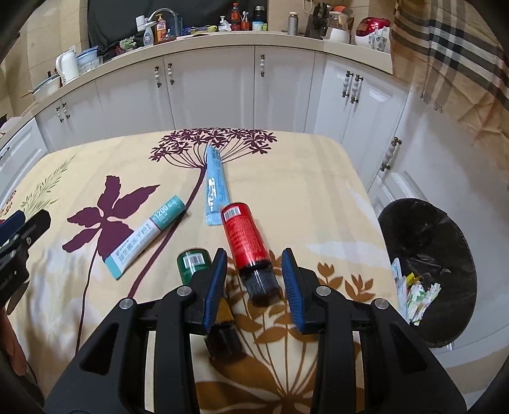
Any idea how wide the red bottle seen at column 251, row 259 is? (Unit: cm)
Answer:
2.2 cm.
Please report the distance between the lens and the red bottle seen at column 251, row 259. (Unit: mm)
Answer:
119 mm.
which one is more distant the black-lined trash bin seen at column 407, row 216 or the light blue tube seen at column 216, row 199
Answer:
The black-lined trash bin.
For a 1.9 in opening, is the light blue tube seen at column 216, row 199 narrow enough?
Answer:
Yep.
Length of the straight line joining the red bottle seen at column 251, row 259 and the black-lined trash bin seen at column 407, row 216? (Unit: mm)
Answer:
347 mm.
